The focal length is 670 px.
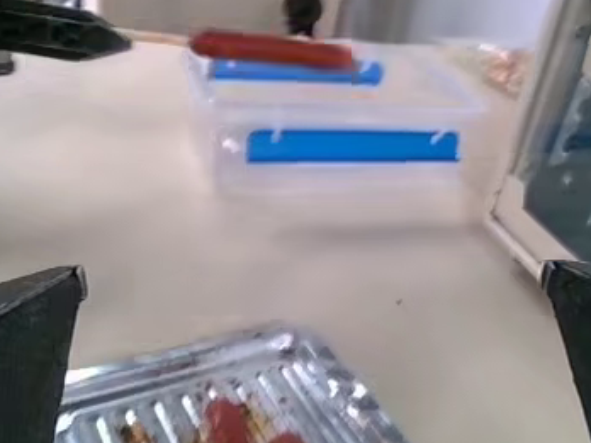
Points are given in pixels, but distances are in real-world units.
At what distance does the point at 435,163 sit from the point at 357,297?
5.86 inches

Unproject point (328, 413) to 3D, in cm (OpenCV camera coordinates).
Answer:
(1.5, 8.7, 30.2)

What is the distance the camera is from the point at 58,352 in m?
0.090

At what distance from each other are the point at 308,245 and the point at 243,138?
0.081m

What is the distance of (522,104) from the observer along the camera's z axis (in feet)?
1.306

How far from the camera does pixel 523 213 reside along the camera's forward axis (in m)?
0.400

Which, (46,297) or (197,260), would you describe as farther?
(197,260)

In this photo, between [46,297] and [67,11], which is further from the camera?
[67,11]

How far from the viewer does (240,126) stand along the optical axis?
0.430 m

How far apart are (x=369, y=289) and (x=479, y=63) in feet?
1.497

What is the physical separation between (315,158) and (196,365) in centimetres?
18.8

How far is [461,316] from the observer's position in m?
0.390

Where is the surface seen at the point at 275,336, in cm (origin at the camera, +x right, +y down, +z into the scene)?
(-1.0, 5.8, 33.7)

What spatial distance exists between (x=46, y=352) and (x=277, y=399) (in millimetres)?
231

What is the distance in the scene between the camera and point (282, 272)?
408 millimetres

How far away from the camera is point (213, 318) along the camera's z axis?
36.0 centimetres

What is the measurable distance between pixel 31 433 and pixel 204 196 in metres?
0.403

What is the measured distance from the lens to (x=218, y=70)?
550 mm

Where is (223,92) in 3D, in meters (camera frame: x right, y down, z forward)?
(-0.060, -0.107, 0.558)

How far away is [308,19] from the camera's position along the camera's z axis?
106.6 centimetres

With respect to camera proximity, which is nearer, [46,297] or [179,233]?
[46,297]
